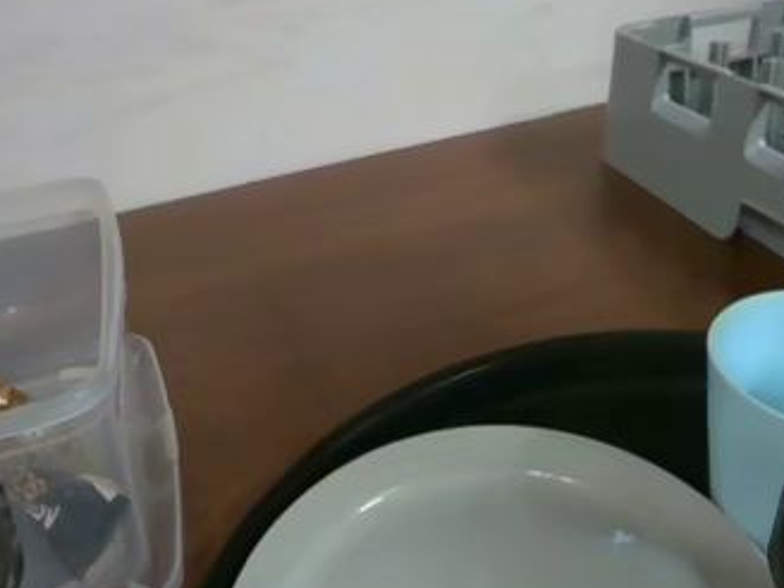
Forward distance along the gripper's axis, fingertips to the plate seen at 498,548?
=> 14.7 centimetres
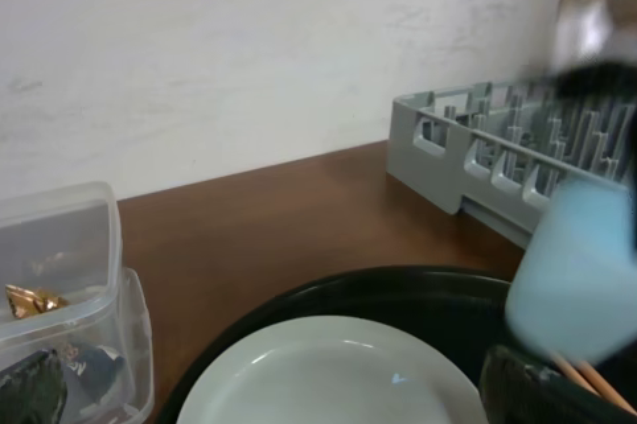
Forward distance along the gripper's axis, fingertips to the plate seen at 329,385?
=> 14.7 centimetres
